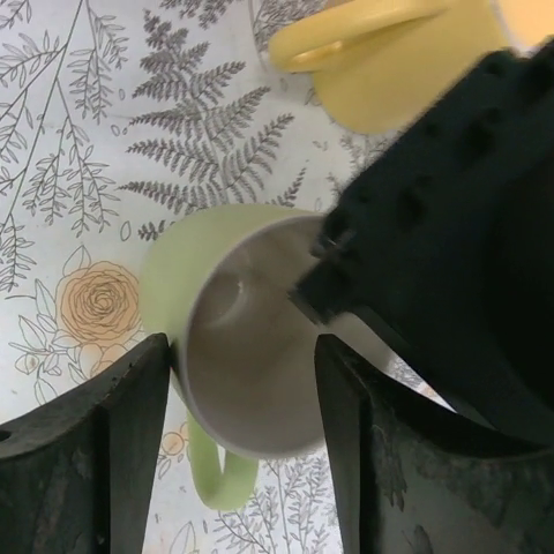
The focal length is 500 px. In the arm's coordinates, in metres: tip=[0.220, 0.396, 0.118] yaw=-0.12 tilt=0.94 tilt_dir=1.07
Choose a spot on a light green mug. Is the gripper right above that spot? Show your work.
Light green mug: at (262, 389)
Spot straight below the gripper: (242, 344)
Gap right in the image: about 0.019 m
Gap up in the image: about -0.021 m
Image right, in the arm's axes = (cos(yaw), sin(yaw)) = (cos(-0.12), sin(-0.12)) = (0.993, -0.120)
Image up, in the arm's axes = (-sin(yaw), cos(yaw)) = (0.120, 0.993)
Move = gap right * image right + gap up * image up = 0.019 * (0.993, -0.120) + (-0.021) * (0.120, 0.993) = (0.016, -0.023) m
New position = tip + move = (0.220, 0.396) + (0.016, -0.023) = (0.236, 0.373) m
Distance to move = sqrt(0.016^2 + (-0.023)^2) = 0.028 m
Lined up (within 0.02 m)? 0.028 >= 0.02, so no
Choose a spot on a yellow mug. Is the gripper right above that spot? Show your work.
Yellow mug: at (388, 51)
Spot straight below the gripper: (242, 344)
Gap right in the image: about 0.092 m
Gap up in the image: about 0.120 m
Image right, in the arm's axes = (cos(yaw), sin(yaw)) = (cos(-0.12), sin(-0.12)) = (0.993, -0.120)
Image up, in the arm's axes = (-sin(yaw), cos(yaw)) = (0.120, 0.993)
Move = gap right * image right + gap up * image up = 0.092 * (0.993, -0.120) + 0.120 * (0.120, 0.993) = (0.106, 0.108) m
New position = tip + move = (0.220, 0.396) + (0.106, 0.108) = (0.326, 0.504) m
Distance to move = sqrt(0.106^2 + 0.108^2) = 0.151 m
Lined up (within 0.02 m)? 0.151 >= 0.02, so no
